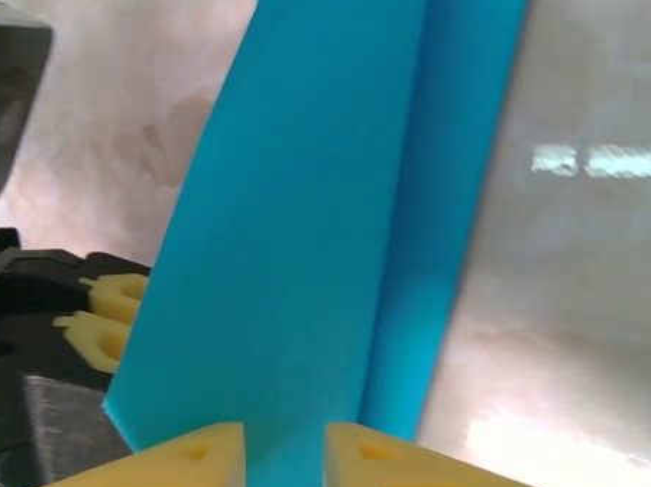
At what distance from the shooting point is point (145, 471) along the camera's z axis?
0.07 m

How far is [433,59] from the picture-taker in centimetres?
11.1

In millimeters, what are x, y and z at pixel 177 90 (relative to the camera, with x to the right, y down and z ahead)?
(-45, -47, 170)

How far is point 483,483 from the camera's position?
71mm

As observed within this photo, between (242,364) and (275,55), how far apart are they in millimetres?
51

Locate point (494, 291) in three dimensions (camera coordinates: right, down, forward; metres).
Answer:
(0.033, 0.009, 0.116)

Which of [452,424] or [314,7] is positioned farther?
[452,424]

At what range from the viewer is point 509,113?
0.11m

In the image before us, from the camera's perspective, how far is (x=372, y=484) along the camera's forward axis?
0.231ft

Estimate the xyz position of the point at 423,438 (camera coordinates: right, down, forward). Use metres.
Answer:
(0.022, 0.044, 0.131)

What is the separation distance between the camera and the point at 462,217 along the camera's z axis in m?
0.12

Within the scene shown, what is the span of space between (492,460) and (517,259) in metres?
0.04

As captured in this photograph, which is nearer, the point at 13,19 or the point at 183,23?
the point at 13,19

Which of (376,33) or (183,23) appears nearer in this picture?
(376,33)

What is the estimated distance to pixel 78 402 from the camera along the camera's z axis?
0.323 ft

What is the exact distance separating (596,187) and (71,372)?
0.10m

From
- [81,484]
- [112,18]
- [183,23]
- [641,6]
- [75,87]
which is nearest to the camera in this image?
[81,484]

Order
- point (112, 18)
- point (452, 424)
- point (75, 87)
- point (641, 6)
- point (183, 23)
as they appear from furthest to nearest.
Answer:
point (75, 87) > point (112, 18) > point (183, 23) > point (452, 424) > point (641, 6)

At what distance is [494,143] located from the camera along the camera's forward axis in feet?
0.36

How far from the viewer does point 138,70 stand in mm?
182

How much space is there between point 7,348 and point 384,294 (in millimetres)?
78

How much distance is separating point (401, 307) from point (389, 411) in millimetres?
26

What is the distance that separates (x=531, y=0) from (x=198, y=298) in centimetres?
7.8
